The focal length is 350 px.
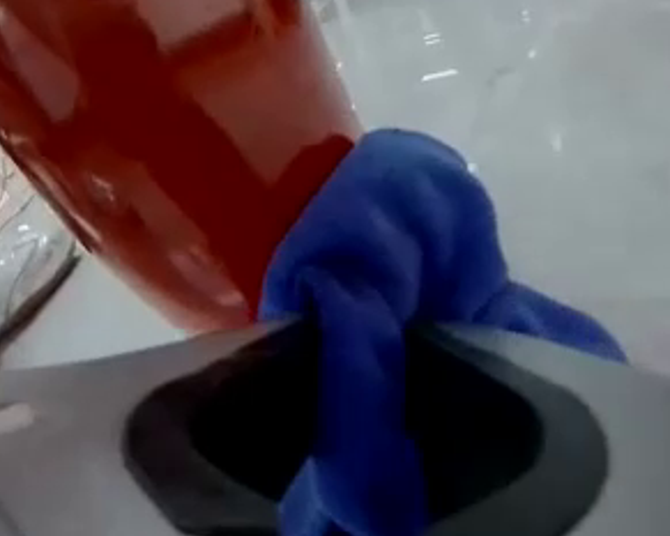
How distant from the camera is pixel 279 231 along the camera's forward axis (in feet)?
0.366

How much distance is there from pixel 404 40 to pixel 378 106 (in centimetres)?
18.4

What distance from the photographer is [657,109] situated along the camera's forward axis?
0.143 metres

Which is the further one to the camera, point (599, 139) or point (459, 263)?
point (599, 139)

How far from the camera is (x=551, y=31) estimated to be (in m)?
0.246

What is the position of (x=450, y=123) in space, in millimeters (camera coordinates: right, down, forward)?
(84, -102, 226)

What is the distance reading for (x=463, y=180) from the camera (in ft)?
0.340

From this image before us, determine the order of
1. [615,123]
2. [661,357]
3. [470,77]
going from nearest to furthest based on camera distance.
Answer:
[661,357]
[615,123]
[470,77]

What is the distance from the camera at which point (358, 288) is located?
0.105m

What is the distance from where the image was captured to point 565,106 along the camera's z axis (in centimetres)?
18.2

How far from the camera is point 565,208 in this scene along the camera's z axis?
146mm

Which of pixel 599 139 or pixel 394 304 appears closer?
pixel 394 304

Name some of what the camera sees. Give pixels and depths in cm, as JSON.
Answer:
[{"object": "cloth", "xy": [383, 247], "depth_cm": 10.3}]

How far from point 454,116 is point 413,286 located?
181 millimetres

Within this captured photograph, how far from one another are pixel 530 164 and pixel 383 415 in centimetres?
15.1

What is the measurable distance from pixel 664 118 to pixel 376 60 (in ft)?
1.063

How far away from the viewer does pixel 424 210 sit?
10.3 cm

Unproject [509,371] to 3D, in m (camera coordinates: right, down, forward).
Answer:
(0.036, 0.024, 0.072)
